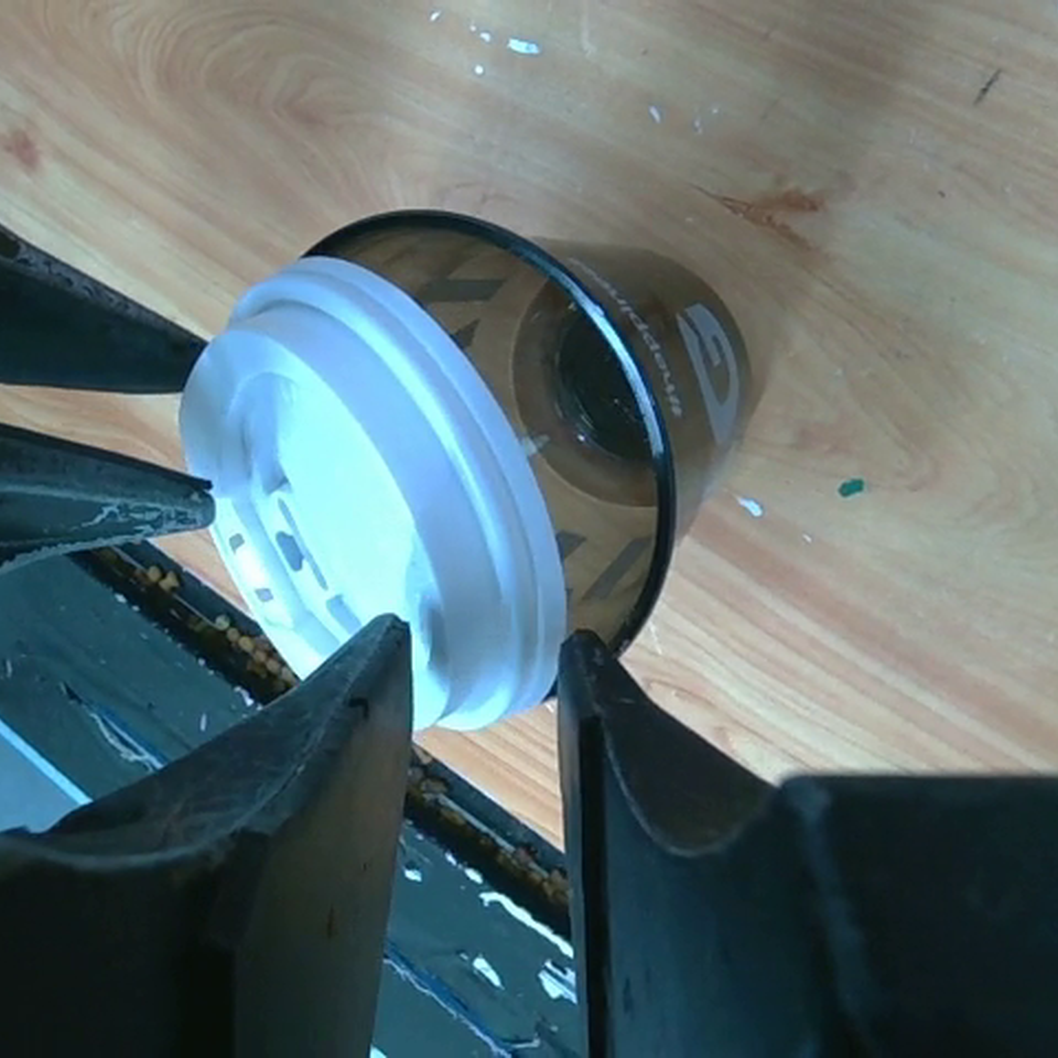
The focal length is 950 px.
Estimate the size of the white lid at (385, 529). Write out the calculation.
True size ≈ 8.2 cm
Edge pixels: (262, 282), (483, 724)
Size in the image = √((483 - 262)² + (724 - 282)²) = 494 px
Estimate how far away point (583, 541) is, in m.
0.154
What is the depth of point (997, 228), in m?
0.192
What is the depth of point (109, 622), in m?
0.388
